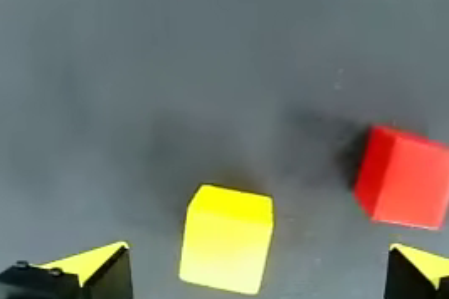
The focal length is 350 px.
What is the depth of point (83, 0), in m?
0.138
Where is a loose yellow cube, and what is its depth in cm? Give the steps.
Location: (226, 239)
Endpoints: (184, 231), (269, 248)
Size in pixels = √((269 - 184)² + (248 - 231)²) = 87 px
Physical size ≈ 3.0 cm
Depth = focal length × physical size / size in pixels = 350 × 3.0 / 87 = 12.1 cm
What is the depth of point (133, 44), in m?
0.140
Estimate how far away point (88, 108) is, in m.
0.144
